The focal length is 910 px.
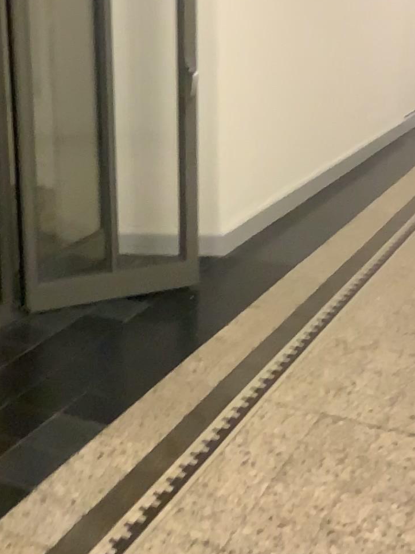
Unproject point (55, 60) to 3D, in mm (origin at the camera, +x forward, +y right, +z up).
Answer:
(4636, -794, 1125)

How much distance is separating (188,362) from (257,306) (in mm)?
623

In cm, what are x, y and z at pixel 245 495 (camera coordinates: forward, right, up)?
(267, 10, -61)

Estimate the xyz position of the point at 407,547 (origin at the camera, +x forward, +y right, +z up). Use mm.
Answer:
(2457, 515, -689)

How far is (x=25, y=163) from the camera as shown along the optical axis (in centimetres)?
424

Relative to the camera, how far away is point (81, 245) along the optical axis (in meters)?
4.39

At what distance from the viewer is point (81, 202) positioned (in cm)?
469

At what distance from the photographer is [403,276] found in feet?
14.4

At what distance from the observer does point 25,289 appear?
3.99m

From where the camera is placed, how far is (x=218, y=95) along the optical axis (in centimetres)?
448

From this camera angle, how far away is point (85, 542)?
2.45 m

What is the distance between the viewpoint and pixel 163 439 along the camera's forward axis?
9.67 feet

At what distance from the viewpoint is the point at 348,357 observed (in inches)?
140
